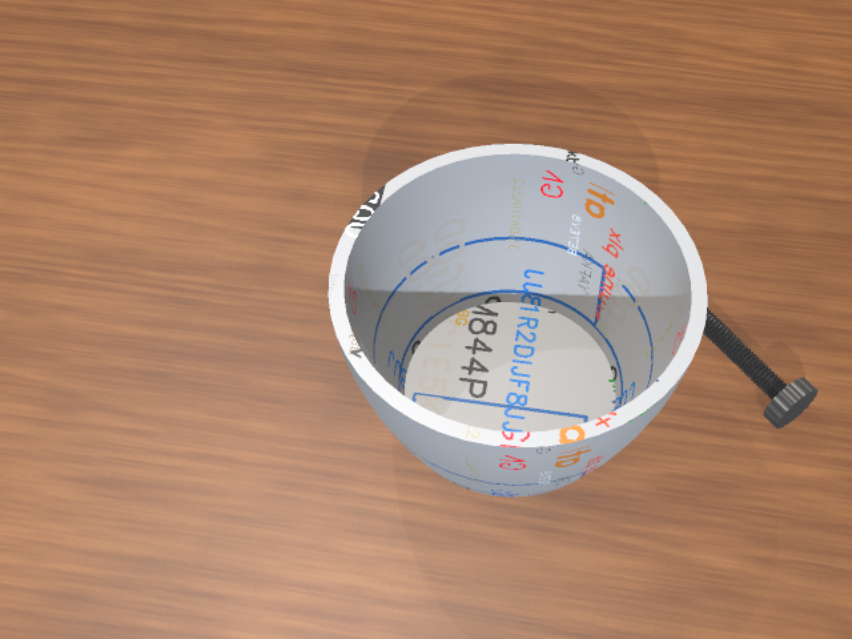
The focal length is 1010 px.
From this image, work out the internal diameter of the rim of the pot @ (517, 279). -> 4.2 inches.
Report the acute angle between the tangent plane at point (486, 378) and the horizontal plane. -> 0 deg.
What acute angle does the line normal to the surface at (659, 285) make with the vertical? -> 79 deg.
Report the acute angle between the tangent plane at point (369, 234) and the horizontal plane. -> 85 deg.
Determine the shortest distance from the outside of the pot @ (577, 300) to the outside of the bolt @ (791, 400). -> 1.0 inches.
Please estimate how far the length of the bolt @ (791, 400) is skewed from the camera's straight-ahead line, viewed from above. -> 31 deg.
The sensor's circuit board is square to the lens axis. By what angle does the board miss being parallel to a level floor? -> 35 deg.
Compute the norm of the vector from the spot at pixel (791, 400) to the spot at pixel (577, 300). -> 3.3 inches.
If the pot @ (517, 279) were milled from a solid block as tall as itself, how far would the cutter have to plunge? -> 2.5 inches.
